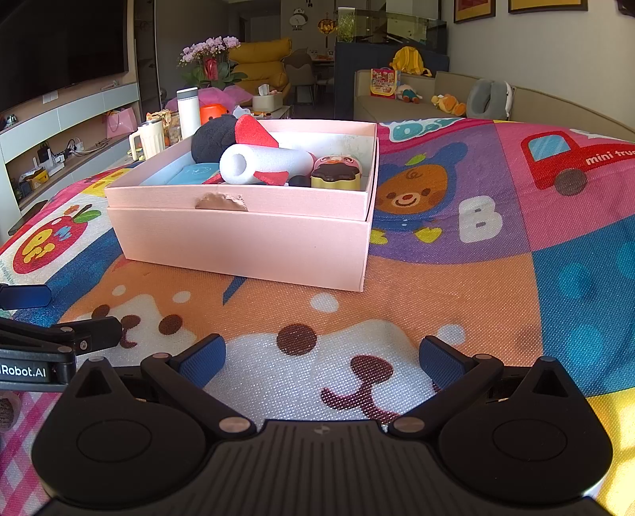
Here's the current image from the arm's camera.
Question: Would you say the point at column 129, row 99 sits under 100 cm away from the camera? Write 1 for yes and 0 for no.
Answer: 0

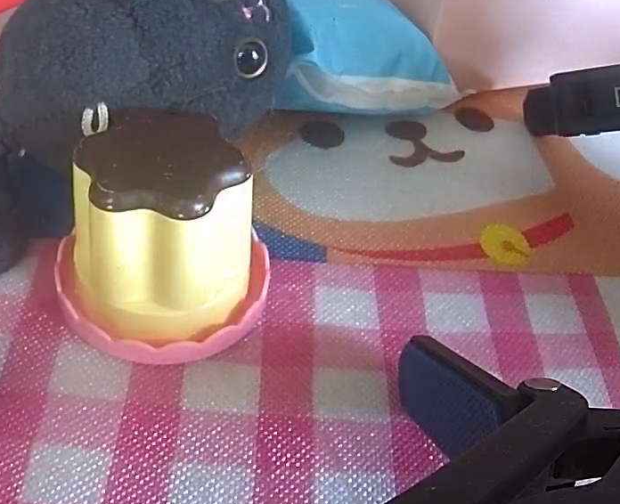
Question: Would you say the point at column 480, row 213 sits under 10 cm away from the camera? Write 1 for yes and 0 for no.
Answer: 0

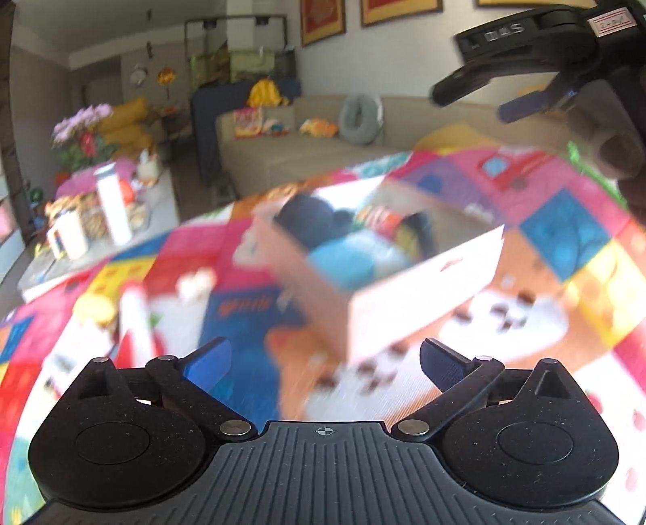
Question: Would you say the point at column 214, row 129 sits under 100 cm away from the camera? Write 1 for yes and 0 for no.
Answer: 0

